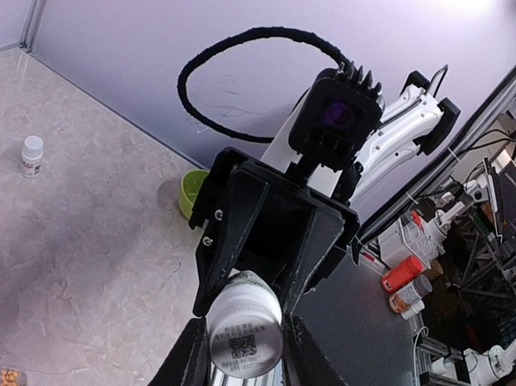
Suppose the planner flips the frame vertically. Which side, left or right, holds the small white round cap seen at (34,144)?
left
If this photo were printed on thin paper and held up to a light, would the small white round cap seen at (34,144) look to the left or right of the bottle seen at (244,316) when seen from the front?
left
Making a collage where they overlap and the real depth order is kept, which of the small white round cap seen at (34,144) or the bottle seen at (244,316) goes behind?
the small white round cap
